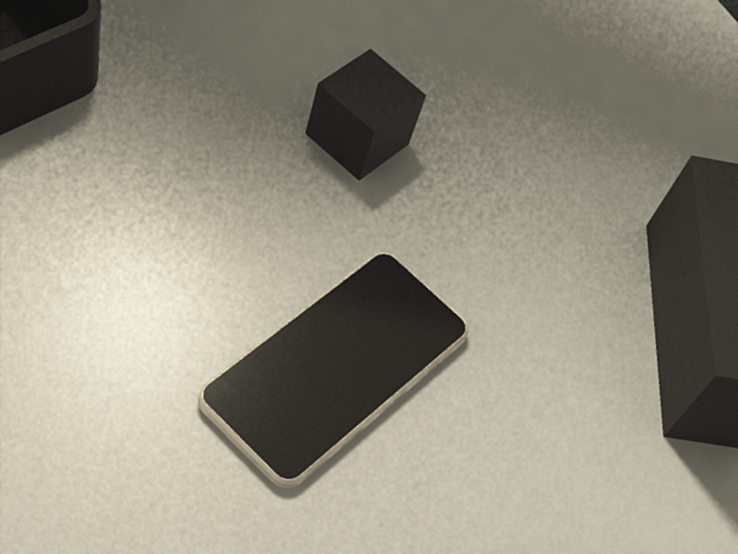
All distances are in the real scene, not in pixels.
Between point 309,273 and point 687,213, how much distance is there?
215 mm

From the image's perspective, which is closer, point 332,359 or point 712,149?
point 332,359

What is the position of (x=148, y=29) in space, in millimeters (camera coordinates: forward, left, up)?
(799, 136, 153)

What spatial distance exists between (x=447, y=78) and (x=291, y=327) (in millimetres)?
225

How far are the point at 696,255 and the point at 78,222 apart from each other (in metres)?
0.34

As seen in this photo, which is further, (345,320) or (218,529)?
(345,320)

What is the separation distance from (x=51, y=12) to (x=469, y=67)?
0.864 ft

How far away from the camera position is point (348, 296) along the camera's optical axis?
2.327 feet

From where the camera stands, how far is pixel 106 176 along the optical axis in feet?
2.40

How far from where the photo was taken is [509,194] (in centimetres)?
78.5

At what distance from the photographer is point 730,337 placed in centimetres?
67.0

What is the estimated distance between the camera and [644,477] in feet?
2.27

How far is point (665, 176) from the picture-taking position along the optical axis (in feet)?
2.69

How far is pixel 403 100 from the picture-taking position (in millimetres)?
748

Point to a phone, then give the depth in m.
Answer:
(332, 369), 0.682 m

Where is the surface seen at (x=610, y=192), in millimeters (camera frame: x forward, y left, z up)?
(802, -149, 52)

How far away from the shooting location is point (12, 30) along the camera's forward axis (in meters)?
0.77

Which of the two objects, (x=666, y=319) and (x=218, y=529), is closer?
(x=218, y=529)
